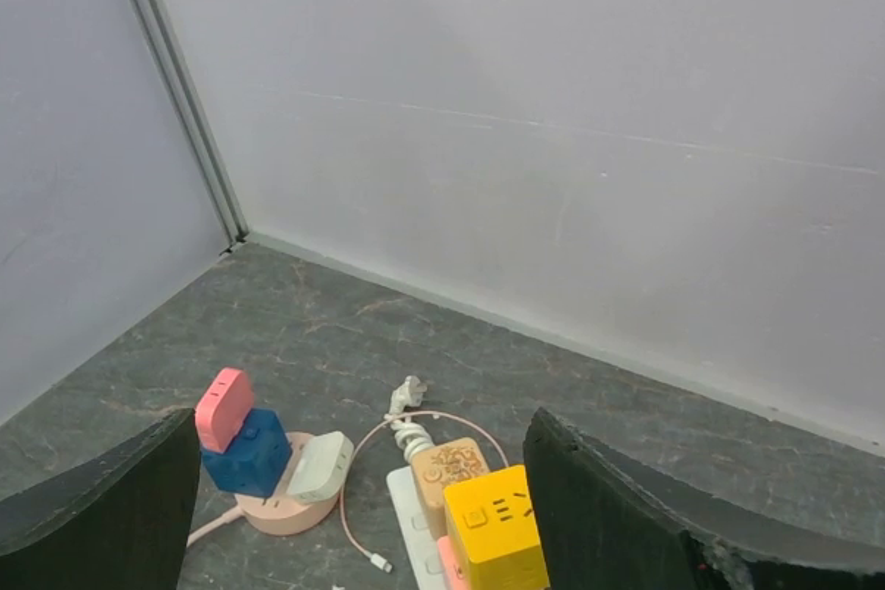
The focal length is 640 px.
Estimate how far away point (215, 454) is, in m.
0.553
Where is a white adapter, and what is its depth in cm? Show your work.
Location: (322, 470)
Edges: (309, 502), (336, 432)
Span in pixels = √((336 − 309)² + (502 − 432)²) = 75 px
Physical span ≈ 6.7 cm
Distance from the camera = focal length × physical span / span in pixels = 640 × 6.7 / 75 = 57.2 cm
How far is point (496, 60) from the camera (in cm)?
57.0
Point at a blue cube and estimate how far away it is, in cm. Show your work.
Location: (244, 470)
Edges: (217, 486), (284, 433)
Span in pixels = √((284 − 217)² + (486 − 433)²) = 85 px
Physical span ≈ 7.8 cm
Distance from the camera = focal length × physical span / span in pixels = 640 × 7.8 / 85 = 58.7 cm
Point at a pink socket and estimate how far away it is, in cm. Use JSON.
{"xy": [222, 408], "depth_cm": 53.5}
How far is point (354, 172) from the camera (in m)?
0.786
